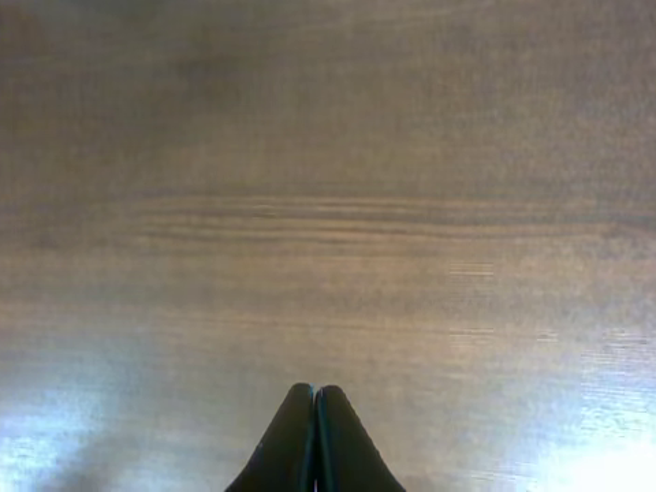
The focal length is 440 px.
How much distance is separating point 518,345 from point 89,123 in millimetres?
423

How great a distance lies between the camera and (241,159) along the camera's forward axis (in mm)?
381

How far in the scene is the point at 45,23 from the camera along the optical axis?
437 mm

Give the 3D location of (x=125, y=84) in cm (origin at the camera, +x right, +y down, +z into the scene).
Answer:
(-19.2, -15.4, 41.2)

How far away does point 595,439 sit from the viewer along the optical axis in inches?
12.23

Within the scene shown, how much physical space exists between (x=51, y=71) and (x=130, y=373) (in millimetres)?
308

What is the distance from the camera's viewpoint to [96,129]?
415mm

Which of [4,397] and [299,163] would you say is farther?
[4,397]

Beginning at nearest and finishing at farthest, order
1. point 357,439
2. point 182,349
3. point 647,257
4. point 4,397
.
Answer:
point 357,439 < point 647,257 < point 182,349 < point 4,397

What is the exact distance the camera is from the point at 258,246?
0.371 meters

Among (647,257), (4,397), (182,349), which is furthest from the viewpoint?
(4,397)

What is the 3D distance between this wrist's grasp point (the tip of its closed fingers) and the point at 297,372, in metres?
0.272

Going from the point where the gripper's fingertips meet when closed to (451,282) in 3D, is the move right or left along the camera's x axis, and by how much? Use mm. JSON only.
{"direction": "right", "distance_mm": 96}

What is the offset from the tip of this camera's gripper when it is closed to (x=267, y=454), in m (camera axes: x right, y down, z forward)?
(-0.006, -0.005, -0.032)

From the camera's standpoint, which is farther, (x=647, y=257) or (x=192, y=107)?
(x=192, y=107)

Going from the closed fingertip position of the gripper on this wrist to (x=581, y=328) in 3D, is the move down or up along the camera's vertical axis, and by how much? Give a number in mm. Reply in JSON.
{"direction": "down", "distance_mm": 24}

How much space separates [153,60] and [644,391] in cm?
47.7

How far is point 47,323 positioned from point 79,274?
0.192 ft

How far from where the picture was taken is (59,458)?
0.399 meters

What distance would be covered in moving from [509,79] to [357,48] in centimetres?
12.2

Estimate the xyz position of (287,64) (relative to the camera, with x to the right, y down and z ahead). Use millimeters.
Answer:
(-35, -156, 379)

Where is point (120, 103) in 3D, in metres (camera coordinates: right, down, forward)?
(-0.196, -0.135, 0.411)

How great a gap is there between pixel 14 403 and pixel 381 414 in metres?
0.350

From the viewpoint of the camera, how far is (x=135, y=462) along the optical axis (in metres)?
0.382

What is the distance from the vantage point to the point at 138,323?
1.281 ft

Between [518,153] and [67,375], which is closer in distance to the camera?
[518,153]

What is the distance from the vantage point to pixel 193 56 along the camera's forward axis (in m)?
0.398
